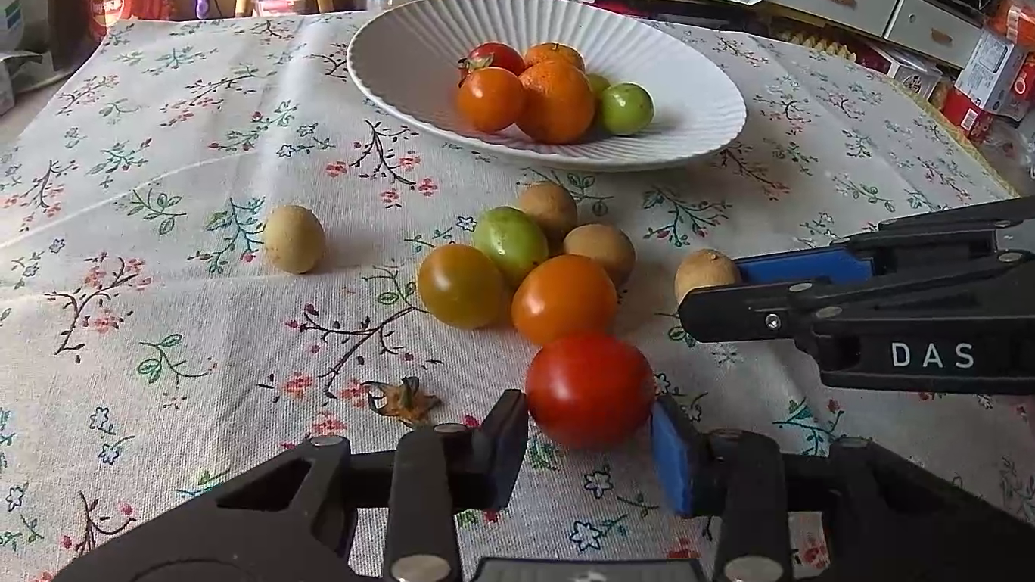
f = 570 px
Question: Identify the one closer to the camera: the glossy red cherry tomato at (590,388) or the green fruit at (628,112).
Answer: glossy red cherry tomato

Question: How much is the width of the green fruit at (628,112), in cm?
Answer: 2.6

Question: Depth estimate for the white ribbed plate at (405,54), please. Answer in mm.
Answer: 276

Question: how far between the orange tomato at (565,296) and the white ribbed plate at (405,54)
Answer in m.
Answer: 0.179

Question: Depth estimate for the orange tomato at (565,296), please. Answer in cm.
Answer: 18.6

